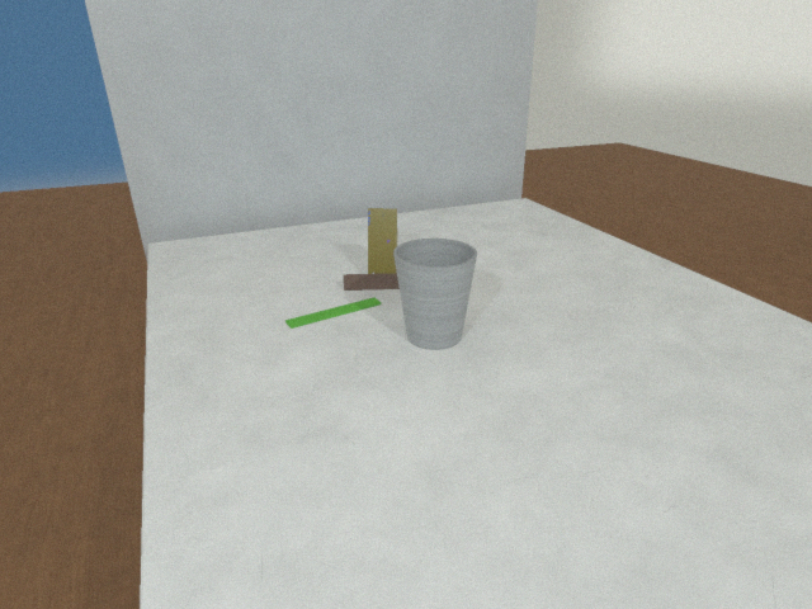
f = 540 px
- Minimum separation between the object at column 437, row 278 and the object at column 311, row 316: 74 millimeters
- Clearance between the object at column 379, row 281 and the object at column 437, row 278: 100 millimeters
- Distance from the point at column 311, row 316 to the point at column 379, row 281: 117 millimeters
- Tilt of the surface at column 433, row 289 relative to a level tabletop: 82°
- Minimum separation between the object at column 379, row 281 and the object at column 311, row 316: 30 millimeters
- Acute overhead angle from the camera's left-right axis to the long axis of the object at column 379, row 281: 3°
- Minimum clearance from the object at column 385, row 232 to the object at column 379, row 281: 13 millimeters
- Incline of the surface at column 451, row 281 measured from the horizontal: 82°
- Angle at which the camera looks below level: 26°
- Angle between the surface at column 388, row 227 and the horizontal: 72°
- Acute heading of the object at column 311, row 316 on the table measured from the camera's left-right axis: 31°
